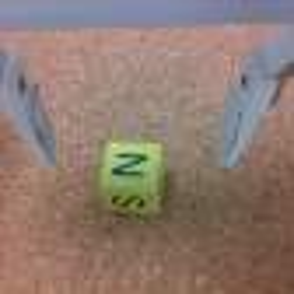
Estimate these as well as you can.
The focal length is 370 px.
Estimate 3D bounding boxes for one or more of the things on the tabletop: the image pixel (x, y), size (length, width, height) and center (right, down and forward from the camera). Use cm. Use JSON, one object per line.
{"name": "yellow letter cube", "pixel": [131, 180], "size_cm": [3.7, 3.3, 3.4], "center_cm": [-0.8, 2.2, 23.9]}

